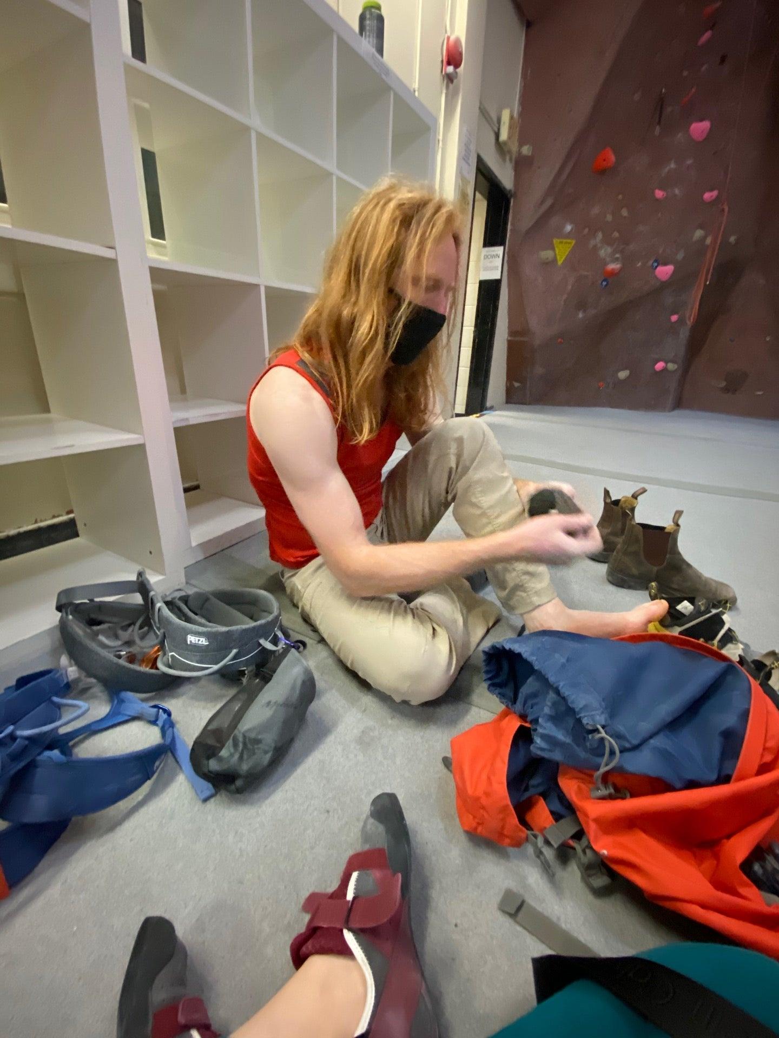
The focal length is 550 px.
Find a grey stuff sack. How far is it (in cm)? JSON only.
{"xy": [255, 723], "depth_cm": 78.8}
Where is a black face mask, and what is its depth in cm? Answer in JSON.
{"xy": [415, 332], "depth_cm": 89.6}
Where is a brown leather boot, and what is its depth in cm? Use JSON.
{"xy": [662, 565], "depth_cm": 125.3}
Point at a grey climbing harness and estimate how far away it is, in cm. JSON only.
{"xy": [166, 632], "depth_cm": 94.7}
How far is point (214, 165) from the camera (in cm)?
133.1
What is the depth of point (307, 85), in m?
1.51
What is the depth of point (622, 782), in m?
0.69
